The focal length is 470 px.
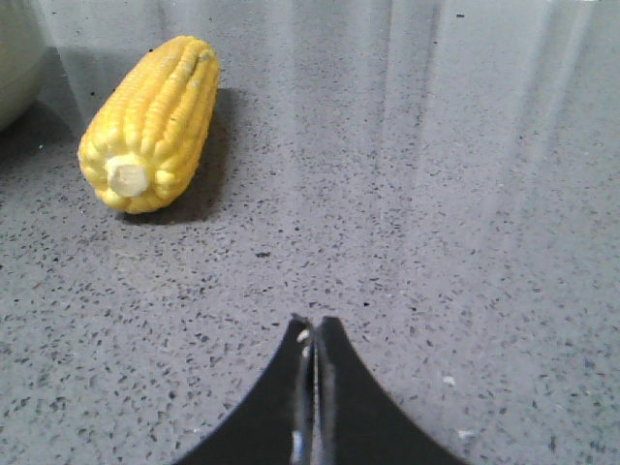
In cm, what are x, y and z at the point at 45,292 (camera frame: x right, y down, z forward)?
(-10.3, 2.7, 18.3)

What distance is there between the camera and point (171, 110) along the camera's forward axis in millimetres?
213

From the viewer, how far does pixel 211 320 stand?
0.568ft

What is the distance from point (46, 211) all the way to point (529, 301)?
0.705 ft

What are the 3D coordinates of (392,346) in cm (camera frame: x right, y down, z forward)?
(2.7, 4.3, 16.4)

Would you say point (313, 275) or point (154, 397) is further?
point (313, 275)

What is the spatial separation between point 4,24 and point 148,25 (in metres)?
0.24

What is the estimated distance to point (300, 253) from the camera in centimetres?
20.3

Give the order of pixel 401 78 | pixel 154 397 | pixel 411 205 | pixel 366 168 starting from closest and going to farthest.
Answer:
pixel 154 397, pixel 411 205, pixel 366 168, pixel 401 78

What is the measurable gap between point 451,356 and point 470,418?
2.2 cm

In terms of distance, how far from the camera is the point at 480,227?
8.60 inches

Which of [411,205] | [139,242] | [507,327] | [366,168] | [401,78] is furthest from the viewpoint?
[401,78]

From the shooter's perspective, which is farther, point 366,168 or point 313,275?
point 366,168

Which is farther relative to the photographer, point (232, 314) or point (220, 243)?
point (220, 243)

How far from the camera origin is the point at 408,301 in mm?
181

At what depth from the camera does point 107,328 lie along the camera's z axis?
0.555ft

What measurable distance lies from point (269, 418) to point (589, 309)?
0.15 m

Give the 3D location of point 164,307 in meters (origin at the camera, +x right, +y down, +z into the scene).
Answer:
(-0.056, 0.032, 0.177)

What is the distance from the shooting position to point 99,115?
8.14 inches

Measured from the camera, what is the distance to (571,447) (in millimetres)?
137

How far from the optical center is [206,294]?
0.18m

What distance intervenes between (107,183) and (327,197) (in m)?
0.10

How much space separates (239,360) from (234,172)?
121 mm
